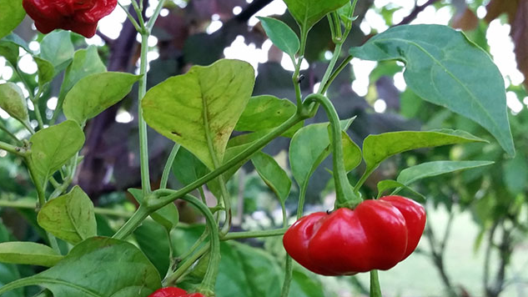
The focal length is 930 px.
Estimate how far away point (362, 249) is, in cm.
27.3
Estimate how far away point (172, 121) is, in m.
0.289
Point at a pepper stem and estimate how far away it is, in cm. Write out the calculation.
Pixel: (337, 151)
Edges: (322, 94), (349, 207)
Apparent span = √((349 - 322)² + (207 - 94)²) = 116 px
Real span ≈ 3.7 cm
Distance = focal length · real span / apparent span = 930 · 3.7 / 116 = 29.7 cm
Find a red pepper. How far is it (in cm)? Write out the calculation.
Pixel: (356, 236)
Edges: (286, 249), (424, 223)
Apparent span = √((424 - 286)² + (249 - 223)²) = 140 px
Real span ≈ 4.2 cm
Distance = focal length · real span / apparent span = 930 · 4.2 / 140 = 27.9 cm
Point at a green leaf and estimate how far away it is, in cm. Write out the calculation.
Pixel: (447, 73)
Edges: (384, 32), (512, 140)
Apparent span = √((512 - 384)² + (140 - 32)²) = 167 px
Real span ≈ 5.0 cm
Distance = focal length · real span / apparent span = 930 · 5.0 / 167 = 27.8 cm
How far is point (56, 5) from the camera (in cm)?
31.5
